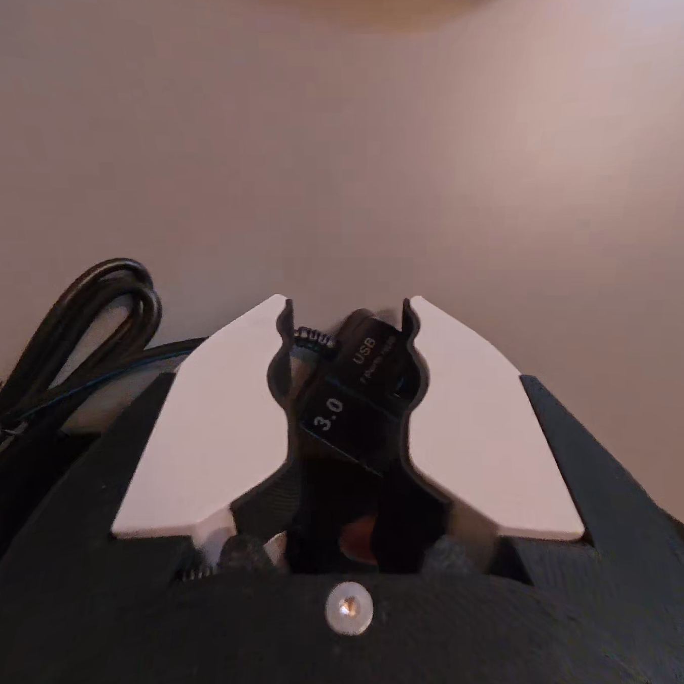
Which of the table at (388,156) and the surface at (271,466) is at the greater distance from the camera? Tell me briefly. The table at (388,156) is more distant.
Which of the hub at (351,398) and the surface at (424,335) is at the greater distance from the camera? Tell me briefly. The hub at (351,398) is more distant.
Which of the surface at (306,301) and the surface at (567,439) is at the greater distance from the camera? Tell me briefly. The surface at (306,301) is more distant.
